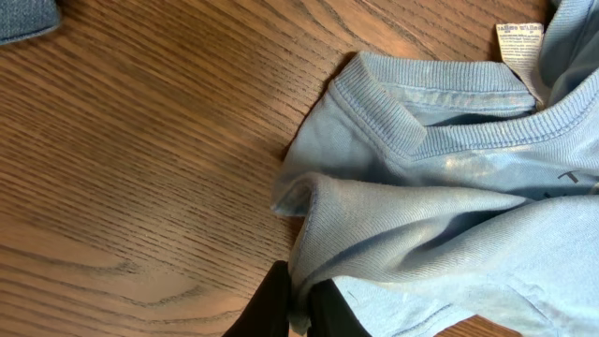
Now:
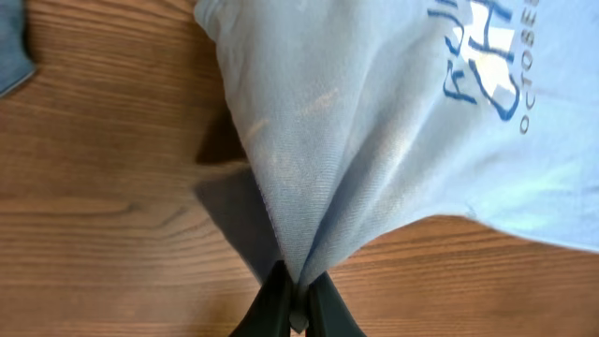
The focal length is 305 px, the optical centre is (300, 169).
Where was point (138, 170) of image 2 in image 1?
[155, 218]
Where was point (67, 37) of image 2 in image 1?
out of view
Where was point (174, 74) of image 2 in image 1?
[265, 101]
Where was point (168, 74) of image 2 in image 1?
[256, 98]
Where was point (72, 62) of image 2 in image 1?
[123, 34]
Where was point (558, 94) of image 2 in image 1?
out of view
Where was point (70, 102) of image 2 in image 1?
[95, 91]
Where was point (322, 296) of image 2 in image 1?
on the gripper
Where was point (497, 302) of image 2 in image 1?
out of view
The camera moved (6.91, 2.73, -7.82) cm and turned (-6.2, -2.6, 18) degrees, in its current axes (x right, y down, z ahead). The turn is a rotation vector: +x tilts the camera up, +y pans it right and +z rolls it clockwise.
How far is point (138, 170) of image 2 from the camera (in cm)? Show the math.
Match in image 1: (155, 218)
Lens distortion: small
With the camera's turn undone = (155, 218) rotated by (6.2, 2.6, -18) degrees = (190, 223)
Parallax in y = 223 - 170 = 53 px
Pixels from centre = 223 - 169 = 54 px
Depth = (focal length * move down - pixels from centre * move ahead) / parallax = (305 * 2.73 - 54 * (-7.82)) / 53 = (832.65 - (-422.28)) / 53 = 1254.93 / 53 = 23.7 cm
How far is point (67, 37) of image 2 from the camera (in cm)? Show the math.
Match in image 1: out of view, so can't triangulate
Estimated depth ~ 19.8 cm
